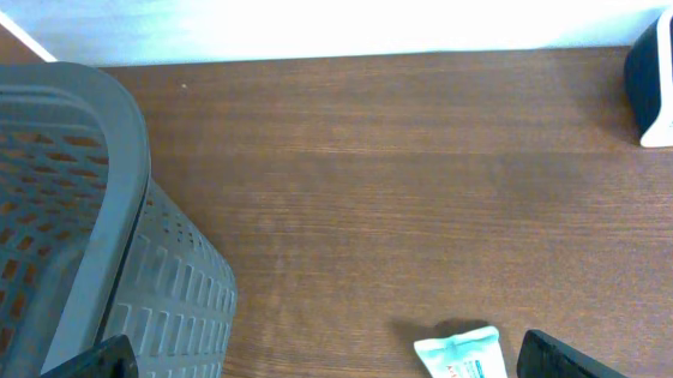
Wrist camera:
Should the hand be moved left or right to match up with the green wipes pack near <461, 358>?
right
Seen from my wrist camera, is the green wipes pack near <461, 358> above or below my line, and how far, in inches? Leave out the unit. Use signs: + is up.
-8.1
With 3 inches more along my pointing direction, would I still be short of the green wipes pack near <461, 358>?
Yes
